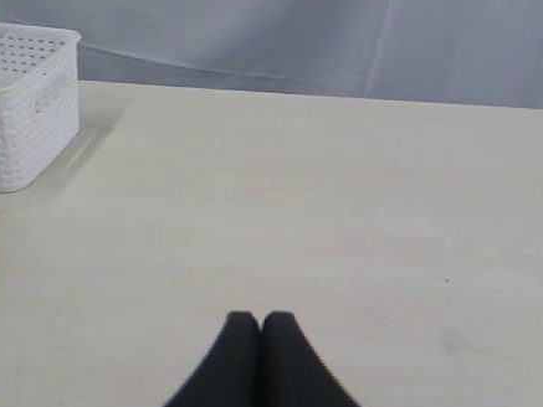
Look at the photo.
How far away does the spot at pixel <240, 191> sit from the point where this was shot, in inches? ~20.2 in
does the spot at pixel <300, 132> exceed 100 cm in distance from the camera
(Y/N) N
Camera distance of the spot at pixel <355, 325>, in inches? ~15.3 in
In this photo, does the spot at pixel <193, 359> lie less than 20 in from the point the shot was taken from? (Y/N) Y
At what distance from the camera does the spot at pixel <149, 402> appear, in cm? ~32.7 cm
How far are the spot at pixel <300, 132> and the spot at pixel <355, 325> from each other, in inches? ~10.6 in
